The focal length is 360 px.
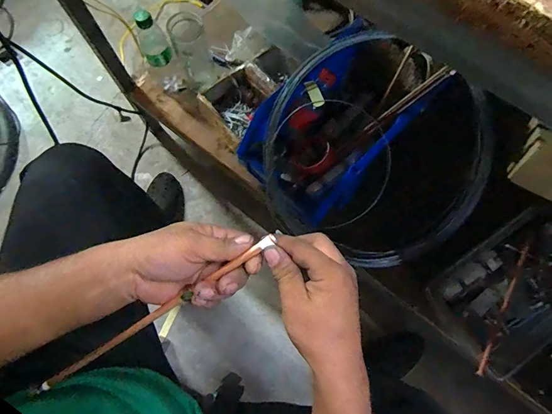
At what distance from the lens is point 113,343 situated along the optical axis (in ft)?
1.198

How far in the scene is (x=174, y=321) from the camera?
0.882 metres

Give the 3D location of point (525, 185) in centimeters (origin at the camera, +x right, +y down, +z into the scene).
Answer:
(42.0, -3.5, 60.9)

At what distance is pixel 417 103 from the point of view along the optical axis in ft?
1.977

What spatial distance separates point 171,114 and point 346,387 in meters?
0.706

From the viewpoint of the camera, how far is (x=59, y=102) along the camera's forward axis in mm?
1083

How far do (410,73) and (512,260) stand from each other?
38.4 centimetres

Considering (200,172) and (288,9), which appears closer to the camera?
(288,9)

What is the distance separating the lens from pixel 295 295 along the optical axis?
317 millimetres

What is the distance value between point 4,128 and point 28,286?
0.891 metres

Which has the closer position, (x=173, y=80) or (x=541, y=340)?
(x=541, y=340)

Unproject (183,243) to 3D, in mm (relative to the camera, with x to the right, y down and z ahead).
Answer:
(-84, 33, 330)

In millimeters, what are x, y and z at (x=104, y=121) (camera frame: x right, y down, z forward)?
(-504, -251, 1067)

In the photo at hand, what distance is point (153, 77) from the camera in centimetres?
84.8

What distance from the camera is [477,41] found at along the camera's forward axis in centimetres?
15.1

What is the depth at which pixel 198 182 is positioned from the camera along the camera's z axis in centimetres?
103.1

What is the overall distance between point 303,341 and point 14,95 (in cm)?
118.7

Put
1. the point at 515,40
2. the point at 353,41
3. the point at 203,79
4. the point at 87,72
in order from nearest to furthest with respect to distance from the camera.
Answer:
the point at 515,40 < the point at 353,41 < the point at 203,79 < the point at 87,72

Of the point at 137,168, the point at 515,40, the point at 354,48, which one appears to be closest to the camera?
the point at 515,40

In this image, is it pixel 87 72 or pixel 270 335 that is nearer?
pixel 270 335

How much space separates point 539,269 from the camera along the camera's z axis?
2.221 feet

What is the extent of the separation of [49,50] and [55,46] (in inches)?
0.82

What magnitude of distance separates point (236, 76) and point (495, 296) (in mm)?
651
